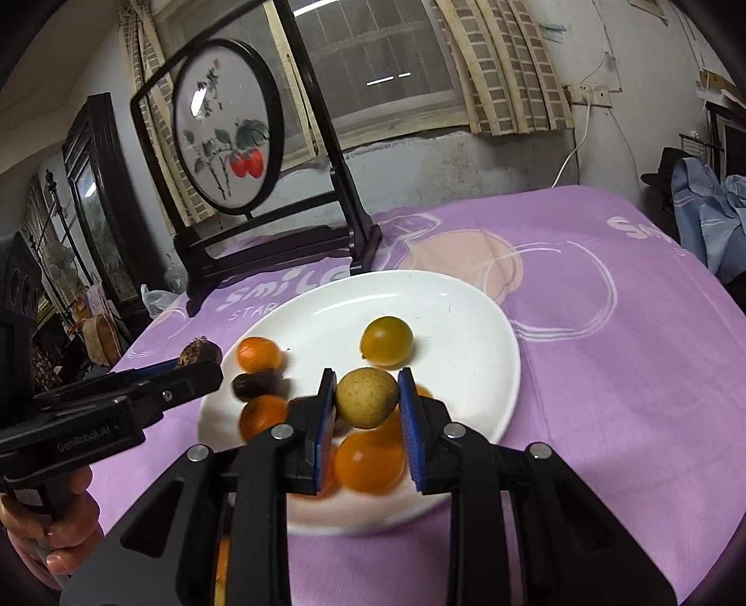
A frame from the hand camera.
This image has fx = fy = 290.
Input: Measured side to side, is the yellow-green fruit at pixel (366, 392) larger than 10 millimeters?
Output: Yes
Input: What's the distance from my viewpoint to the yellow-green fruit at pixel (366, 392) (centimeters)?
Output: Around 10.3 centimeters.
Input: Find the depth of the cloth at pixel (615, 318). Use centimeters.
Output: It's about 17.3 centimeters away.
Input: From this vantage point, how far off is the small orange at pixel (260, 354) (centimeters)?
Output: Roughly 23.8 centimeters from the viewpoint.
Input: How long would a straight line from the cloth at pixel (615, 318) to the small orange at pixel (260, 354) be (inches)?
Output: Roughly 12.2 inches.
